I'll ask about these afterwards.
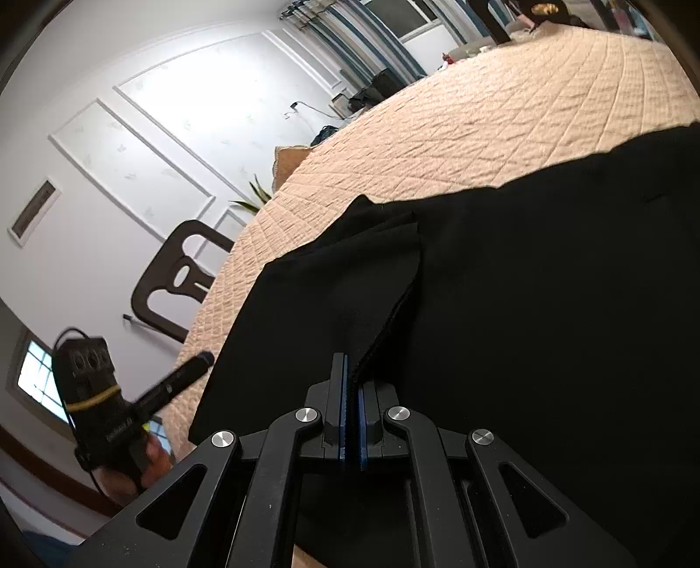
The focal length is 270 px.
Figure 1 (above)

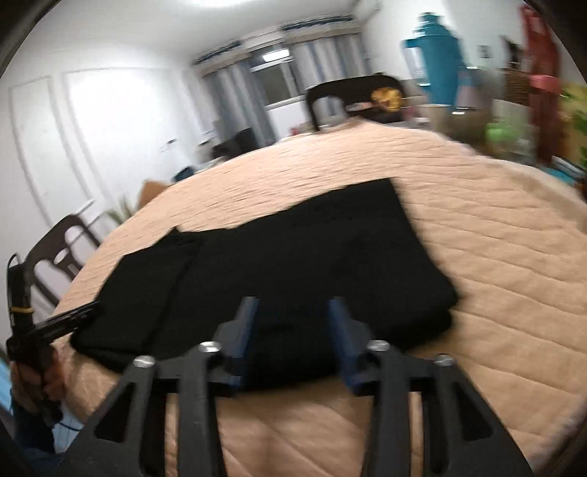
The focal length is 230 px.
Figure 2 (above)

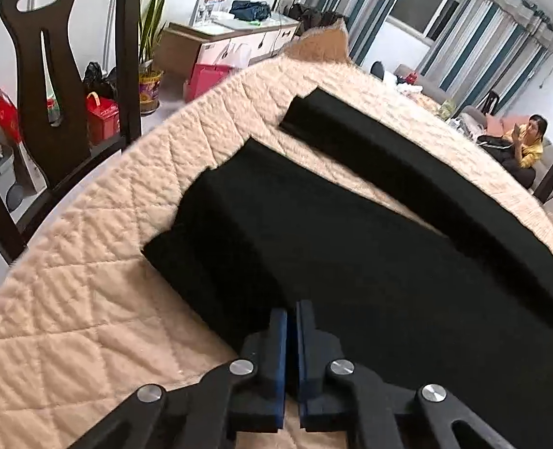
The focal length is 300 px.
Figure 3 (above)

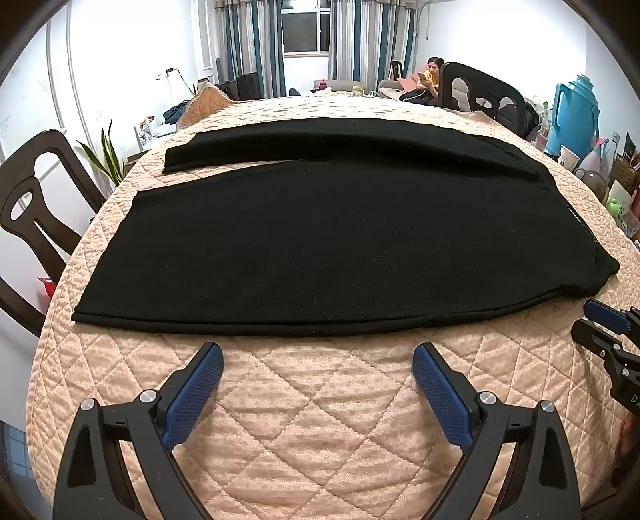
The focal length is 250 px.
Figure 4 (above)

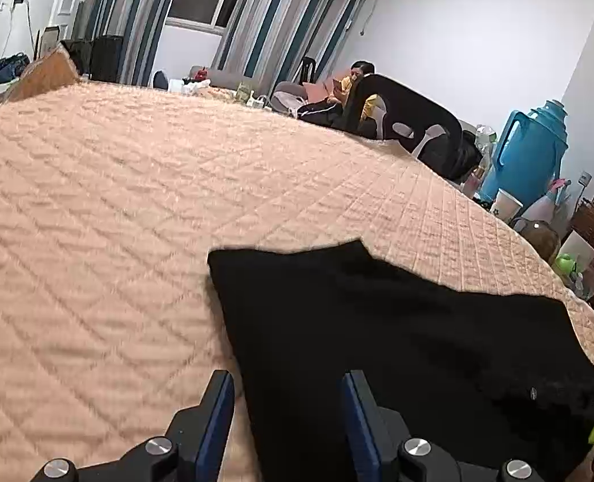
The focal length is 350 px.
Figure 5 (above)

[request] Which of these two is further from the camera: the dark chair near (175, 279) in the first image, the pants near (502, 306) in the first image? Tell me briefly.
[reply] The dark chair, by depth.
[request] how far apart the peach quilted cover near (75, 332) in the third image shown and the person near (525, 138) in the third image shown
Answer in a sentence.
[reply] That's roughly 280.8 cm.
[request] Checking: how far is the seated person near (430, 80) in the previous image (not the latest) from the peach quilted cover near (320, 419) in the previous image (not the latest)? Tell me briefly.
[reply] Estimated: 271.3 cm.
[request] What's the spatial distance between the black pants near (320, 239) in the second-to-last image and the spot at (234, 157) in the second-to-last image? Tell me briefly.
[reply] roughly 16.9 cm
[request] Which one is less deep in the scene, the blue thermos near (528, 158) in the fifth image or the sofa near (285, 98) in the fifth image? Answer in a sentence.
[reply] The blue thermos is nearer the lens.
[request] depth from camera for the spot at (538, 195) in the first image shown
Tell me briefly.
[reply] 10.2 cm from the camera.
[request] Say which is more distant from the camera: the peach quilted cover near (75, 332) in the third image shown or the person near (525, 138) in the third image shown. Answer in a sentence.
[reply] The person is more distant.
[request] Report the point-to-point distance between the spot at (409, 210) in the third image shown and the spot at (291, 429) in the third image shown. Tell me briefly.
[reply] Just about 20.1 cm.
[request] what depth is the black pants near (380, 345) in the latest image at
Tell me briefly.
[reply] Approximately 19.1 cm.
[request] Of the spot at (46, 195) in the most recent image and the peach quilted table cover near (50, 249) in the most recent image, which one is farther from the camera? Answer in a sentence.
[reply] The spot at (46, 195) in the most recent image is deeper.
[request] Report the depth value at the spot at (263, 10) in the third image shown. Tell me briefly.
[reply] About 177.0 cm.
